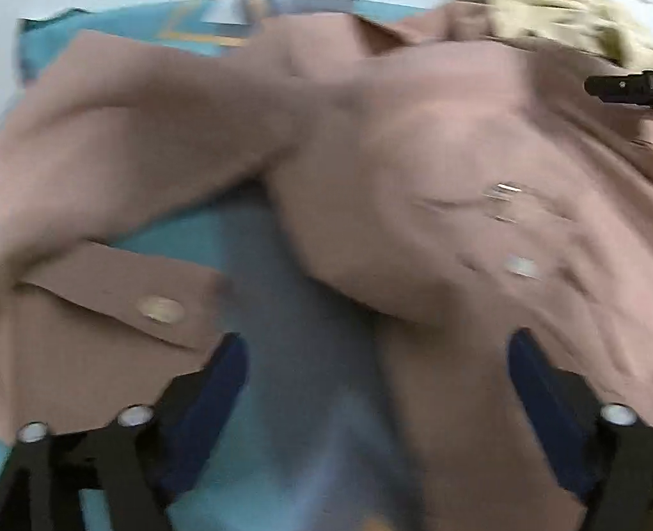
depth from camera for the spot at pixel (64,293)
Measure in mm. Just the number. 185
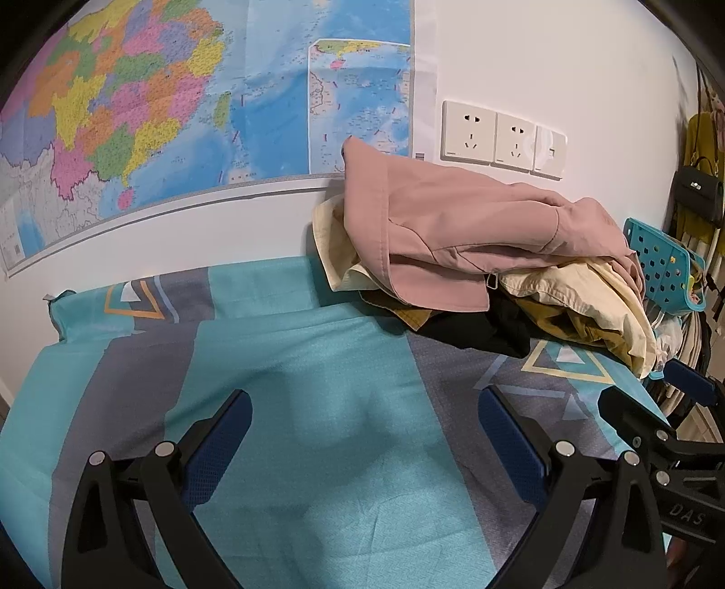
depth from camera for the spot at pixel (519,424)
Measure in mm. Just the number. 77
